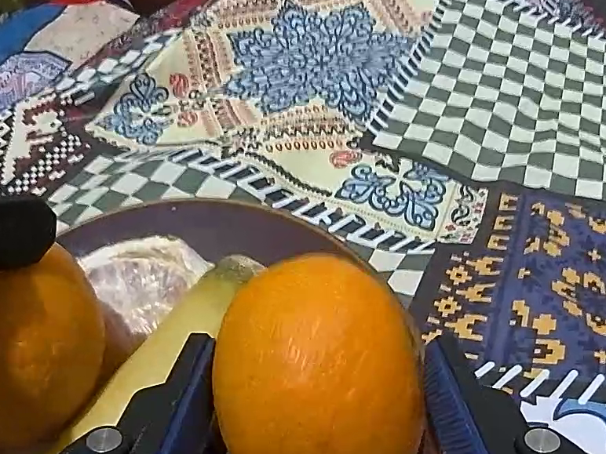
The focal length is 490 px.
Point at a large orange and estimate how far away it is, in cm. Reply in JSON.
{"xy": [317, 363], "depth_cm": 9.5}
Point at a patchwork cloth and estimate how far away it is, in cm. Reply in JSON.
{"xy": [561, 194], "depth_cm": 22.7}
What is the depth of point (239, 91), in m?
0.300
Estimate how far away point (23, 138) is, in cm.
25.9
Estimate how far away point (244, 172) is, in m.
0.234
